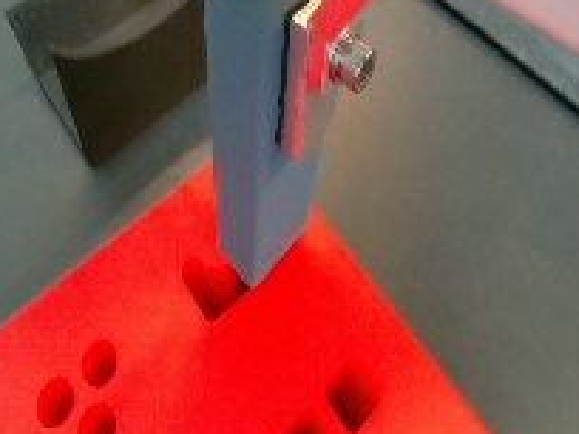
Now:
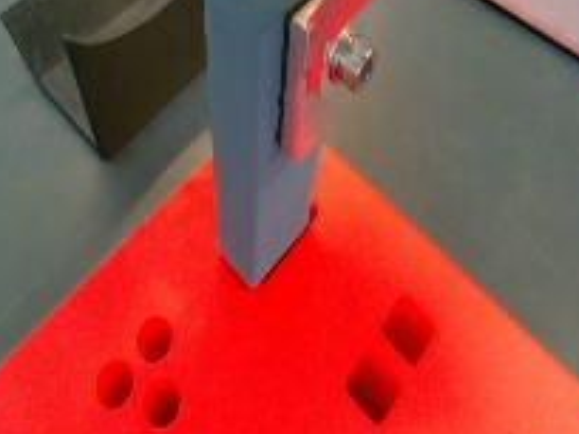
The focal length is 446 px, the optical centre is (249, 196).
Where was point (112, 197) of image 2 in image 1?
[93, 205]
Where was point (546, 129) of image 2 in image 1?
[544, 193]
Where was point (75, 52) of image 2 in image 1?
[62, 62]
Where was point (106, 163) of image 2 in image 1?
[93, 170]
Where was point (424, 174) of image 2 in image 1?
[407, 224]
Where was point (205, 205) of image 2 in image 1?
[168, 234]
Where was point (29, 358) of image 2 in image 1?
out of view
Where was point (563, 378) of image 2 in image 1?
out of view
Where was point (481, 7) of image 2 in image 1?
[492, 53]
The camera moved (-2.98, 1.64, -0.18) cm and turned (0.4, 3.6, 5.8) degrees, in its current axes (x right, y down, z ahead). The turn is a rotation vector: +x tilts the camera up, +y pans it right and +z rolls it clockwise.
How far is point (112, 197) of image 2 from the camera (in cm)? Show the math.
In image 1: (93, 205)
Lens distortion: small
Without the rotation = (93, 205) rotated by (-0.4, -3.6, -5.8) degrees = (63, 226)
Disparity in x = 63 - 112 = -49 px
Pixels from centre = 63 - 249 = -186 px
Depth = (focal length * move right - pixels from centre * move ahead) / disparity = (446 * (-2.98) - (-186) * (-0.18)) / (-49) = (-1329.08 - 33.48) / (-49) = -1362.56 / (-49) = 27.8 cm
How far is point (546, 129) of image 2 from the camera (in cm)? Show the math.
In image 1: (544, 193)
Lens distortion: small, but non-square pixels can throw off triangulation
Depth by eye: about 30.1 cm
